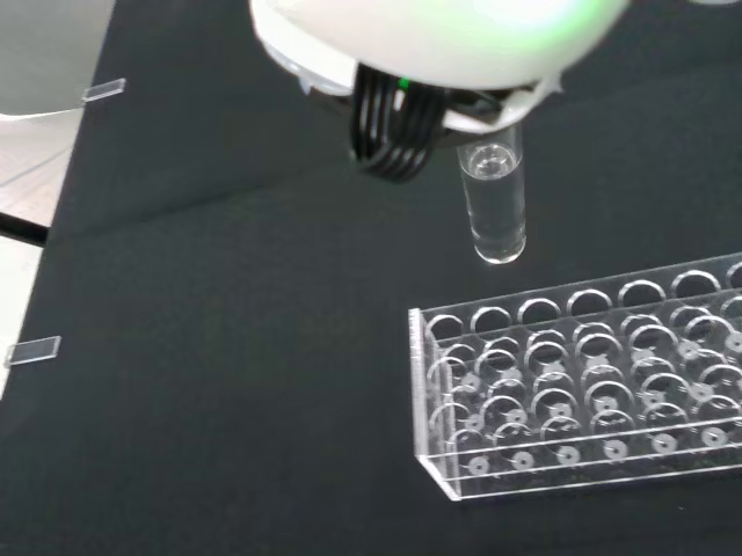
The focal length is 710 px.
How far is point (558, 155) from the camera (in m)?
0.487
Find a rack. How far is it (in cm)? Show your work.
Position in the image: (586, 386)
Opposite edges: (569, 284), (593, 483)
Size in pixels = √((593 - 569)² + (483 - 284)²) = 200 px
True size ≈ 11.7 cm
Distance = focal length · true size / size in pixels = 710 · 11.7 / 200 = 41.5 cm
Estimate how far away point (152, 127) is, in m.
0.646
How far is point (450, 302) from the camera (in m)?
0.451
